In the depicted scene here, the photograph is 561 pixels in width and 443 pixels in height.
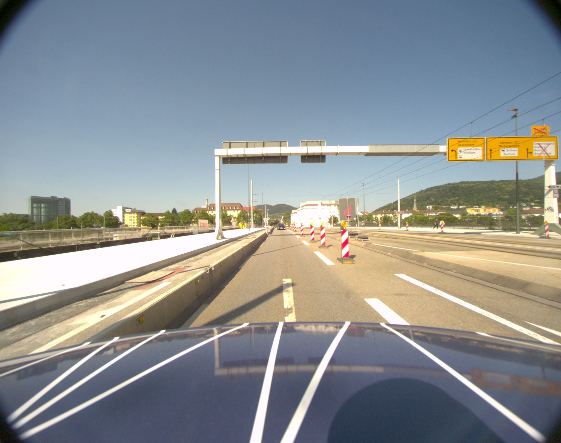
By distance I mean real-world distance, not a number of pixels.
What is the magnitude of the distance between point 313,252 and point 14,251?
495 inches

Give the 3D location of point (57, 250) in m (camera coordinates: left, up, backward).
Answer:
(10.73, -1.27, -9.44)

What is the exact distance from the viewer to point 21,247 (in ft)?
26.7

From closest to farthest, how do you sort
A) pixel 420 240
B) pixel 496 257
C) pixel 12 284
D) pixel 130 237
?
pixel 12 284 → pixel 496 257 → pixel 420 240 → pixel 130 237

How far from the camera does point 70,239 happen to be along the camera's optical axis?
10.00 m

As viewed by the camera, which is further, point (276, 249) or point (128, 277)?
point (276, 249)

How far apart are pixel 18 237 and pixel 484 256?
18.2 m

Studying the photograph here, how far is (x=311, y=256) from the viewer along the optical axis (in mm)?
9285

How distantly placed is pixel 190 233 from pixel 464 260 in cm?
2357

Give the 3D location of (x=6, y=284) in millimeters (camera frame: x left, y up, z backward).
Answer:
(7065, -1567, -5065)

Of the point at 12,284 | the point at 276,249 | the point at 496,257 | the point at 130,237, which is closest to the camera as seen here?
the point at 12,284

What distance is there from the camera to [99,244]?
38.2ft

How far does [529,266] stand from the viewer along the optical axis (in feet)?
18.4

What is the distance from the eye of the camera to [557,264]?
19.5 ft

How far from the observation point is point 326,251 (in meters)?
10.5

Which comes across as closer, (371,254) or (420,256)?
(420,256)

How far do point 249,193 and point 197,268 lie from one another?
27.7 metres

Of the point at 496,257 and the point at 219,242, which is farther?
the point at 219,242

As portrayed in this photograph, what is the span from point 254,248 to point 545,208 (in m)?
25.3

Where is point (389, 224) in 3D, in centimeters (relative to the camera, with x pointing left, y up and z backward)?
(-2722, -31, -4960)

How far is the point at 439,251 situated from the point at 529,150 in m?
17.8

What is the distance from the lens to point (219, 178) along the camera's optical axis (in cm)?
1689

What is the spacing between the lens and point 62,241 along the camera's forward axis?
379 inches
